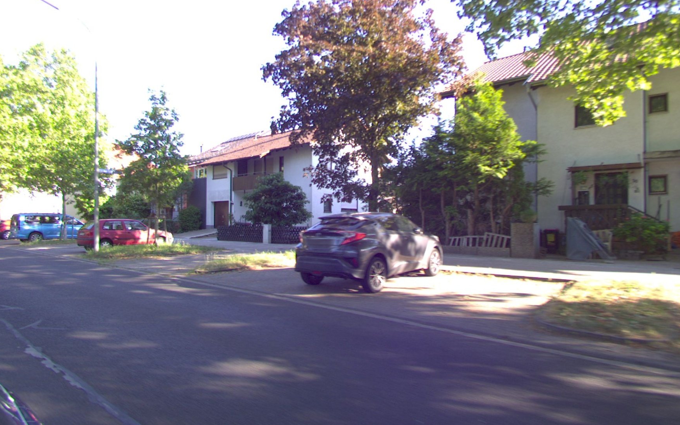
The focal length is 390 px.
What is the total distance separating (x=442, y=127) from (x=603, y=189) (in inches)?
241

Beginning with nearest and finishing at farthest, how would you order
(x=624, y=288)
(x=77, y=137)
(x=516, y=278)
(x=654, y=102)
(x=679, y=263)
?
(x=624, y=288) < (x=516, y=278) < (x=679, y=263) < (x=654, y=102) < (x=77, y=137)

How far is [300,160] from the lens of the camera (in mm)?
26313

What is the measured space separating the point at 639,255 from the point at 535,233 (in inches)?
120

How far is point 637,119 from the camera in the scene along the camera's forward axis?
13857mm

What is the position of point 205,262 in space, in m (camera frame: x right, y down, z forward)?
(-4.50, 1.63, 12.81)

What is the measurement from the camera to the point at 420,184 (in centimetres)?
1536

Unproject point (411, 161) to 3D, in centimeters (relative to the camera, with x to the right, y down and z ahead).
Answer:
(282, -196, 1566)

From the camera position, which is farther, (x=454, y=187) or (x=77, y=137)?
(x=77, y=137)

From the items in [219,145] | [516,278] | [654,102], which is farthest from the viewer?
[219,145]

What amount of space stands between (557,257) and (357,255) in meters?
9.23

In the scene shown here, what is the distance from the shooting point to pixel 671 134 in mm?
14524

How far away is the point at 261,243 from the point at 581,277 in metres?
15.7

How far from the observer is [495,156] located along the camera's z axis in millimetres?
13108

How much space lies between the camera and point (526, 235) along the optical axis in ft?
42.7

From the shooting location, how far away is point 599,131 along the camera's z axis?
1452cm

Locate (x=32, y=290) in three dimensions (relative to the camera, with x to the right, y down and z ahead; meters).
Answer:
(-6.51, 1.62, 7.97)

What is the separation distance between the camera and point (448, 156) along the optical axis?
44.5 ft

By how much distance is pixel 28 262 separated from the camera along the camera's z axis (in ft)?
43.5

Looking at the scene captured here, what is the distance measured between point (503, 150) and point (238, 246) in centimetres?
1277

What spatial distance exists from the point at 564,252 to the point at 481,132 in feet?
16.6

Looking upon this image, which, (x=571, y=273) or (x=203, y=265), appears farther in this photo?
(x=203, y=265)

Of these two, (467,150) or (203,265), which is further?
(467,150)
